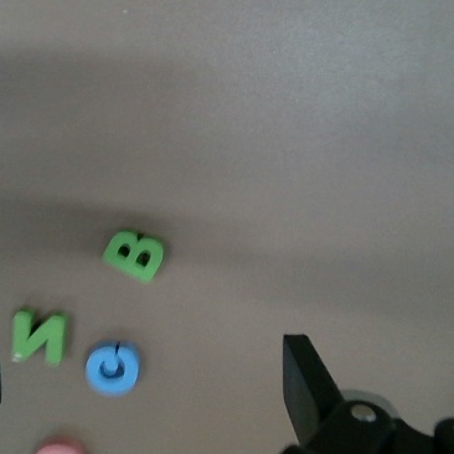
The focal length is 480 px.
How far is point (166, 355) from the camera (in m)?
0.297
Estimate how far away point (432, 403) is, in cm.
30.3
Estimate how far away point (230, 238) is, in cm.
28.0
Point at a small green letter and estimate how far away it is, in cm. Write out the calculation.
Pixel: (133, 253)
Endpoints: (111, 241), (159, 265)
Apparent span = sqrt((159 - 111)**2 + (265 - 241)**2) = 54 px
True span ~ 3.1 cm
Distance = focal length * true span / apparent span = 480 * 3.1 / 54 = 27.6 cm
